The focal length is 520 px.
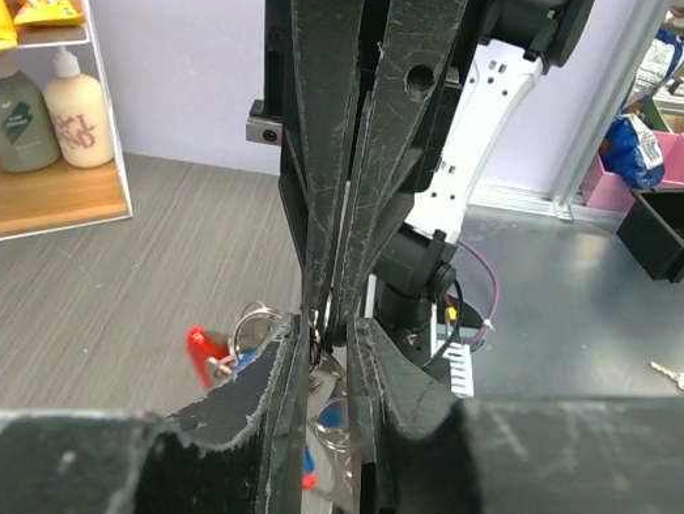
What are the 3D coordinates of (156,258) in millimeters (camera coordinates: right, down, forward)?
(-241, 2, 665)

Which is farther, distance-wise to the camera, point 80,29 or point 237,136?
point 237,136

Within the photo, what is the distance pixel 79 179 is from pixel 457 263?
21.96 inches

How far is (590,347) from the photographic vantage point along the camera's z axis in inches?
24.58

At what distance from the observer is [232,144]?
0.83 metres

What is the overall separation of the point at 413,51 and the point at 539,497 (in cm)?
13.4

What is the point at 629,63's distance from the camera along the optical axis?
2.214ft

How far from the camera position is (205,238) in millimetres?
701

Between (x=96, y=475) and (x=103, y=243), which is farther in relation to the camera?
(x=103, y=243)

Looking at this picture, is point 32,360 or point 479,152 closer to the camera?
point 479,152

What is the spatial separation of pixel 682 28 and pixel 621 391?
25.90 inches

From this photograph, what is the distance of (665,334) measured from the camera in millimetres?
649

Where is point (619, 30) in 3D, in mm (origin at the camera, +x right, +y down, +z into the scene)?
(361, -295, 665)

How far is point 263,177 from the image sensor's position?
0.82 m

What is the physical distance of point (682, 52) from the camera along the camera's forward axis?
746 millimetres

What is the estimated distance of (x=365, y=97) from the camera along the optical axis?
0.488 feet

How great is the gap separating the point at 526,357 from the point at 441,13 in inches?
21.05
